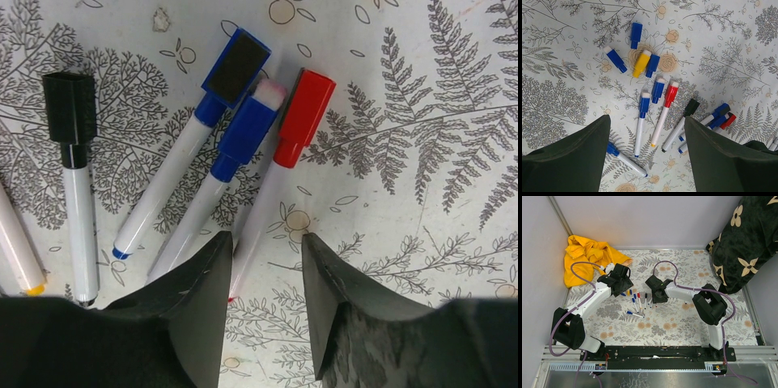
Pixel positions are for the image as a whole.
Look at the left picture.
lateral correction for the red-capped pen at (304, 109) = right
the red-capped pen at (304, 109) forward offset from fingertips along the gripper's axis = 1.8 centimeters
